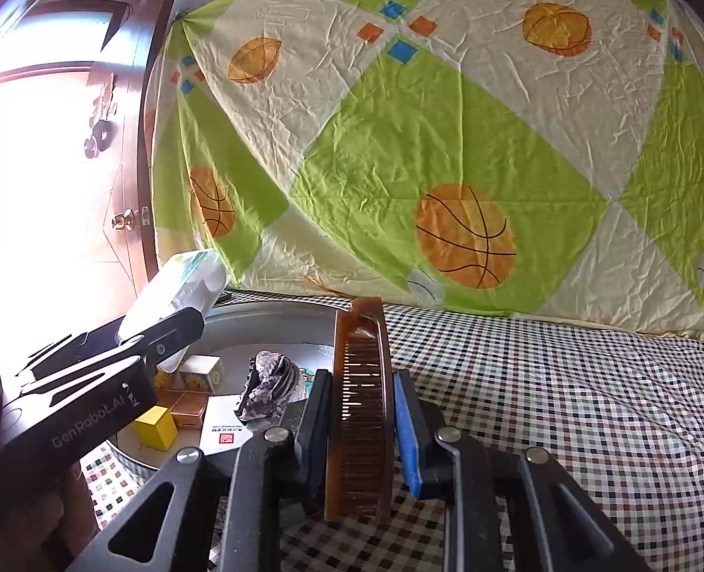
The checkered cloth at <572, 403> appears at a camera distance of 22.0 cm.
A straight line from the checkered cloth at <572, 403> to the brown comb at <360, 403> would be 25.8 cm long.
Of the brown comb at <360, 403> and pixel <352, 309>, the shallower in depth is the brown comb at <360, 403>.
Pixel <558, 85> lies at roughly 27.9 cm from the camera.
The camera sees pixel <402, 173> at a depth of 41.7 cm.
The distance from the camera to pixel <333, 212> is 48.9 cm.
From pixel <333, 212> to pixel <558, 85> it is 43.1 cm.
